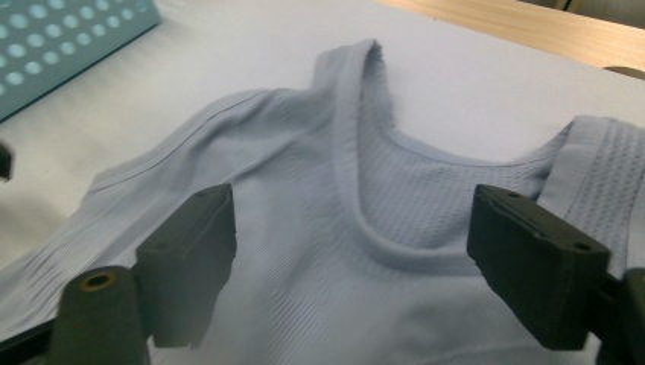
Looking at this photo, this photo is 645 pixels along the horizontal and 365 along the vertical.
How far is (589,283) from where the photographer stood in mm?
66

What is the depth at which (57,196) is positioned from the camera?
21.5 cm

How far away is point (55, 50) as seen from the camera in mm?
265

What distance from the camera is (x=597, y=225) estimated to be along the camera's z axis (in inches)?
5.68

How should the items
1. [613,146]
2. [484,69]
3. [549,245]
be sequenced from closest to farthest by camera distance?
[549,245]
[613,146]
[484,69]

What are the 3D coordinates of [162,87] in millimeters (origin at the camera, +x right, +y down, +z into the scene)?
(-130, -77, 268)

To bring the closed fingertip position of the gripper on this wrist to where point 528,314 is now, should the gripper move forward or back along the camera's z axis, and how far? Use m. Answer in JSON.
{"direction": "back", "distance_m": 0.035}

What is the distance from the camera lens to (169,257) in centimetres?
6.5

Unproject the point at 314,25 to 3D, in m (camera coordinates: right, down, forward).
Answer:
(-0.007, -0.142, 0.298)

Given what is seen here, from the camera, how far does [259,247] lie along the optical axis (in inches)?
7.07

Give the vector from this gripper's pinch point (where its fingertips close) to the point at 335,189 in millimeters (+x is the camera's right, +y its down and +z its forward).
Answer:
(-1, -2, 79)

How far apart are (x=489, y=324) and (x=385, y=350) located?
0.045 metres

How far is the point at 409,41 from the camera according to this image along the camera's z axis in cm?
27.1

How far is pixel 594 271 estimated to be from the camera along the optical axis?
6.6cm

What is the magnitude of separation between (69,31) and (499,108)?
1.104ft

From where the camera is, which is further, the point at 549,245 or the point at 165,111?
the point at 165,111

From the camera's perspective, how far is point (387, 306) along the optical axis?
15.5 centimetres

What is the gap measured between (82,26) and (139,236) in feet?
0.684

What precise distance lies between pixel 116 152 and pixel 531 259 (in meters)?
0.253

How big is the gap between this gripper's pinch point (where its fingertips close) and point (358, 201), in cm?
7.0

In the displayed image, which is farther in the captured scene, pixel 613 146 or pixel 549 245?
pixel 613 146

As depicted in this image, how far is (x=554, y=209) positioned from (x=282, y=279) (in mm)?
135

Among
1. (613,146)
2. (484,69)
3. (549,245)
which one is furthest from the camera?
(484,69)

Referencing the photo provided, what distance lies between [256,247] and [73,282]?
0.393ft

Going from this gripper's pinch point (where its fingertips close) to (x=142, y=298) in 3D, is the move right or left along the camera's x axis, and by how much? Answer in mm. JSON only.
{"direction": "left", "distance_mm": 45}

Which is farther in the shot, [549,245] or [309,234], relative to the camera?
[309,234]

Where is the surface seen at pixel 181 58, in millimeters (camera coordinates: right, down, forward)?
(-123, -108, 288)
